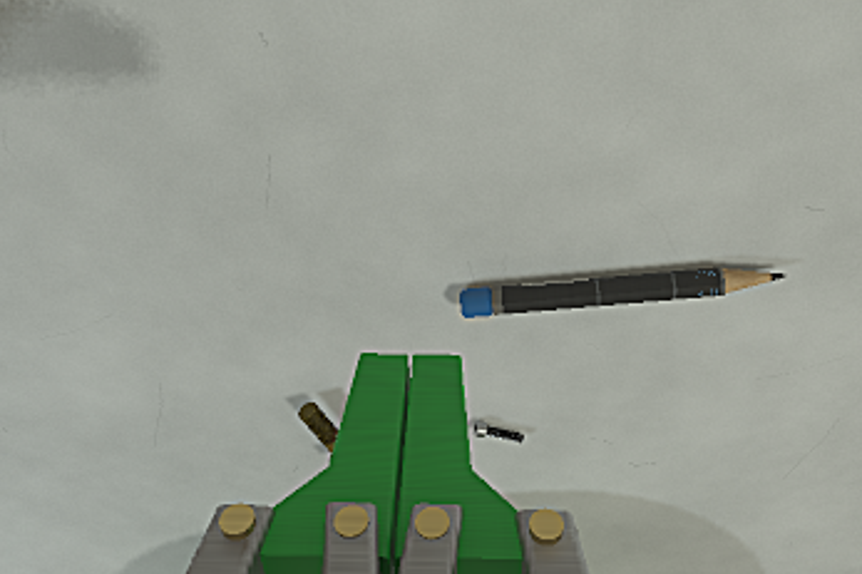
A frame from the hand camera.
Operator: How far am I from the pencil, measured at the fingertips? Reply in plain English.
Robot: Measured from the fingertips, the pencil is 13.4 centimeters away.
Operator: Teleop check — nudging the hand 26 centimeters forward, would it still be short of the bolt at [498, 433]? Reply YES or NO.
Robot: NO
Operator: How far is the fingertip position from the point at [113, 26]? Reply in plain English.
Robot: The distance from the fingertips to the point at [113, 26] is 13.8 centimeters.
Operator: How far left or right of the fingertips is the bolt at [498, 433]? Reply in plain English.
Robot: Seen from the wrist camera, the bolt at [498, 433] is offset from the fingertips by 1.9 centimeters to the right.
